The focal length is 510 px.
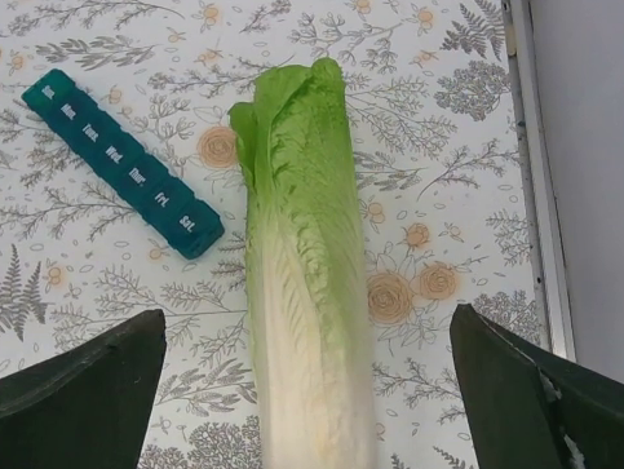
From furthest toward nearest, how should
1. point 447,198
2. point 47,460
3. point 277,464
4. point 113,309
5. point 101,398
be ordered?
1. point 447,198
2. point 113,309
3. point 277,464
4. point 101,398
5. point 47,460

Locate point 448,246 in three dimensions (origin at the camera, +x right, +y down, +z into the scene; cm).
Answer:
(10.5, 0.9, 38.7)

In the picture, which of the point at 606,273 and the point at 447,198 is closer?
the point at 606,273

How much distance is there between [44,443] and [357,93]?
0.393 m

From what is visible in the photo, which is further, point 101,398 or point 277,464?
point 277,464

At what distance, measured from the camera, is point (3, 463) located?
71 mm

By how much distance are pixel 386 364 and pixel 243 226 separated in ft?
0.493

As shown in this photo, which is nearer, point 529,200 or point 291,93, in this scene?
point 291,93

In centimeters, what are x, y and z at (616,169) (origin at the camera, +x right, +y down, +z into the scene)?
(20.5, -4.3, 34.0)

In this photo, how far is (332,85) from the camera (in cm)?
36.2

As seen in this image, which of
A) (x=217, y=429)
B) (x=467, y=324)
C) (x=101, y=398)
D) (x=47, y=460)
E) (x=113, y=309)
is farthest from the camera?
(x=113, y=309)

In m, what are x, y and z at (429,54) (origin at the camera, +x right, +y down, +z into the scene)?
(0.102, -0.156, 0.447)

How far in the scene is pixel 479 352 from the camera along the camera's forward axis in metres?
0.125

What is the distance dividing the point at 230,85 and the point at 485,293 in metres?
0.270

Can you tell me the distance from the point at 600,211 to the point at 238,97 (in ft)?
0.969

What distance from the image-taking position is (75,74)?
0.447 m

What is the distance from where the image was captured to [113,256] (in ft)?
1.278

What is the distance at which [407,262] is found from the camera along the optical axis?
1.257ft

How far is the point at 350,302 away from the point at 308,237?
1.89 inches

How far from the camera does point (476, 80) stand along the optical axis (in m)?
0.438

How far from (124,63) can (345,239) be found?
27.3 cm

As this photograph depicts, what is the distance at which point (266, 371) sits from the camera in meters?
0.296

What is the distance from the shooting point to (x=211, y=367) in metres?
0.360
